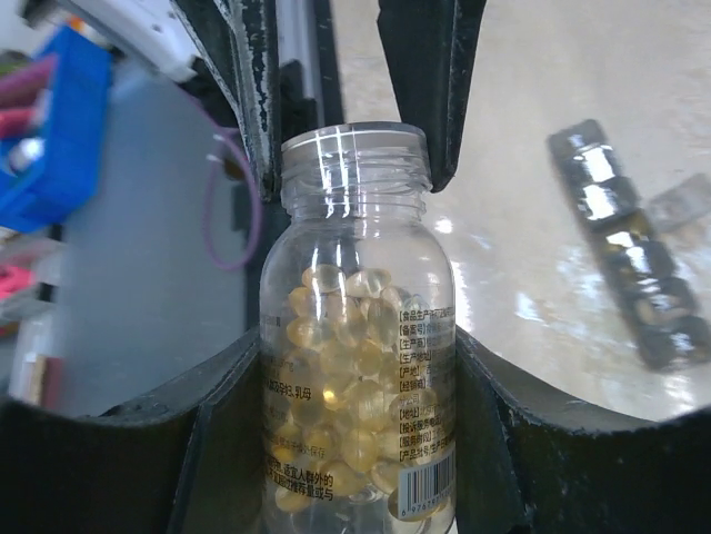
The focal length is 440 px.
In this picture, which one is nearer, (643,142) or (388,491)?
(388,491)

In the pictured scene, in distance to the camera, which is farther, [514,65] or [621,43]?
[514,65]

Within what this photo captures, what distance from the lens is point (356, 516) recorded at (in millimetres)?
92

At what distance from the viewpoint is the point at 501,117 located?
412 mm

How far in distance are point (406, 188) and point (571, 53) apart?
39.0 cm

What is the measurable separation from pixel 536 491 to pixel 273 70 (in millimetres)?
95

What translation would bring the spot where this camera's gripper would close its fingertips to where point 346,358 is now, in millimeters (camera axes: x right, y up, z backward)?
(-2, 0, 56)

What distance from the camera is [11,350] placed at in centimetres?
73.9

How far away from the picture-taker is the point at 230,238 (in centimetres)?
53.3

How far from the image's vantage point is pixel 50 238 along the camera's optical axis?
71.5 centimetres

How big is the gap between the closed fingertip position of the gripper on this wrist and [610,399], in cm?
24.6

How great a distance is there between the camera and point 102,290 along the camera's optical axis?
0.627 m

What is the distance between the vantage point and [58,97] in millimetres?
693

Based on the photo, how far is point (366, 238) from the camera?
0.321 ft

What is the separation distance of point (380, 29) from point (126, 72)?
33.91 inches

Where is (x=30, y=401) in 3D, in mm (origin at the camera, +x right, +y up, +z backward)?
(-456, -173, -589)

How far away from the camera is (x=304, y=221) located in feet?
0.342

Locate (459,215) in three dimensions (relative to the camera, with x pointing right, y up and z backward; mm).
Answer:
(88, 54, -404)

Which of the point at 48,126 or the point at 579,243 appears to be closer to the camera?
the point at 579,243

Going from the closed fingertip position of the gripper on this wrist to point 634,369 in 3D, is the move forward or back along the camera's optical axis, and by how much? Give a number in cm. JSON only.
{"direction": "forward", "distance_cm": 15.5}

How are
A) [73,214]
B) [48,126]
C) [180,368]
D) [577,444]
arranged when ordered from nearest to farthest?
1. [577,444]
2. [180,368]
3. [48,126]
4. [73,214]

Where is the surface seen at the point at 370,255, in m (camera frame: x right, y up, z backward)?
(0.001, 0.004, -0.097)

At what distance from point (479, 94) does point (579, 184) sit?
153 millimetres

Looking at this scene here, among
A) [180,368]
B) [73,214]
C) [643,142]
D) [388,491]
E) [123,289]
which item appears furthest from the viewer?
[73,214]

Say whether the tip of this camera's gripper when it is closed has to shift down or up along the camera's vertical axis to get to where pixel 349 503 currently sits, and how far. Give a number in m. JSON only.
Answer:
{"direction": "down", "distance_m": 0.030}

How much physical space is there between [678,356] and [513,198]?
173 millimetres

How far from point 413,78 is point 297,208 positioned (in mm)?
45
